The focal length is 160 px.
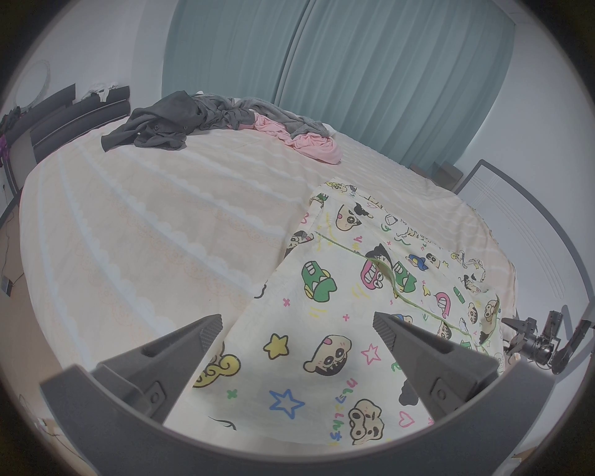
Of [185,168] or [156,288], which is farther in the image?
[185,168]

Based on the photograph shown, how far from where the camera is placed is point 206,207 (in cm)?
19.7

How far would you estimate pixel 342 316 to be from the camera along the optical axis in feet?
0.501

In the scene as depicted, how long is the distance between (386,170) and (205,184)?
0.756 metres

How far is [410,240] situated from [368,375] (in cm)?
26.4

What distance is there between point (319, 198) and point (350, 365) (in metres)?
0.213

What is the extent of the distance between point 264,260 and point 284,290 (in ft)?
0.155

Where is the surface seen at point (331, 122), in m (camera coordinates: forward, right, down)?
(1.178, 0.298, -0.991)

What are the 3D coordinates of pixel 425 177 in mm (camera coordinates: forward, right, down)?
(1147, 1153, -549)

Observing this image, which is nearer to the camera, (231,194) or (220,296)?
(220,296)

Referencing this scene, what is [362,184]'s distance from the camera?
1.377ft

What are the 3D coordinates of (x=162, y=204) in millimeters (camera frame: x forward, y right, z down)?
(176, -181, -46)

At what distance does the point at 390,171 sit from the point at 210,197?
0.818 meters

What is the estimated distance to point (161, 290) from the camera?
0.383 feet

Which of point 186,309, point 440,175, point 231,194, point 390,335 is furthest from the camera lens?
point 440,175

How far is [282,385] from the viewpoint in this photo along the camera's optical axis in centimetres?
9.6

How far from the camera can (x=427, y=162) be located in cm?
121.2

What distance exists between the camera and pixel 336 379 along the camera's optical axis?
10.9 cm

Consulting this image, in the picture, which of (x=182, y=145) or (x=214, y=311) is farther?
(x=182, y=145)

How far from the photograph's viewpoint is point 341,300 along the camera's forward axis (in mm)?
164

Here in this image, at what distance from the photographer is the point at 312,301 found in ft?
0.505

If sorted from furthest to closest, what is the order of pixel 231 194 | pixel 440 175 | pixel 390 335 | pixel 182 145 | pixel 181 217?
pixel 440 175
pixel 182 145
pixel 231 194
pixel 181 217
pixel 390 335

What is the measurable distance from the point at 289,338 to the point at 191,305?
0.292 feet
